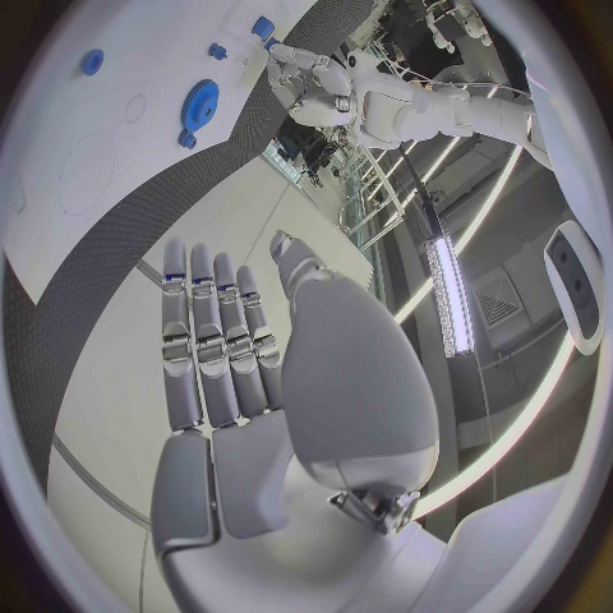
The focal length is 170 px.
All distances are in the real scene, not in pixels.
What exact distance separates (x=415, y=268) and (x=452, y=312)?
2260 mm

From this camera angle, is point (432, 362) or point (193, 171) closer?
point (193, 171)

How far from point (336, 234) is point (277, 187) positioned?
1.885 feet

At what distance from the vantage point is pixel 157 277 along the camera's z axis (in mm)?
773

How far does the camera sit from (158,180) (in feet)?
0.57

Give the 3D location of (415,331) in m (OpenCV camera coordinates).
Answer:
(1.646, 0.292, 2.165)

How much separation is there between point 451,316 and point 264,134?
0.81m

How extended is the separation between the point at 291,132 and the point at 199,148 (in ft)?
5.70

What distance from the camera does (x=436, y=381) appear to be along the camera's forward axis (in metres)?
1.67

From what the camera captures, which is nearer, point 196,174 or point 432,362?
point 196,174

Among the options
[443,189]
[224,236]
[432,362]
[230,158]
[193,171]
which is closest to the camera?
[193,171]

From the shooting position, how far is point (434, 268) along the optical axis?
0.56 metres

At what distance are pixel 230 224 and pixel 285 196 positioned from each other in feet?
1.51

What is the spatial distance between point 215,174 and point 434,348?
2.52 meters

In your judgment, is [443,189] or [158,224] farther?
[443,189]

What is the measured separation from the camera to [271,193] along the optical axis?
123.5cm

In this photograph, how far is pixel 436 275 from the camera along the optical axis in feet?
1.81

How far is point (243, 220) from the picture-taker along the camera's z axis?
118.8 cm

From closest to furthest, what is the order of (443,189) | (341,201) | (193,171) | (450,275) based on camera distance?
1. (193,171)
2. (450,275)
3. (443,189)
4. (341,201)

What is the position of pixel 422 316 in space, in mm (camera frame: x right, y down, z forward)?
(1724, 115, 2120)

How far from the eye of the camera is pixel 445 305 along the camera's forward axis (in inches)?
20.28

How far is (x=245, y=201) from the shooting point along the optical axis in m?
1.18

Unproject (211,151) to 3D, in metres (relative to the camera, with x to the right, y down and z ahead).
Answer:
(-0.170, -0.236, 0.255)
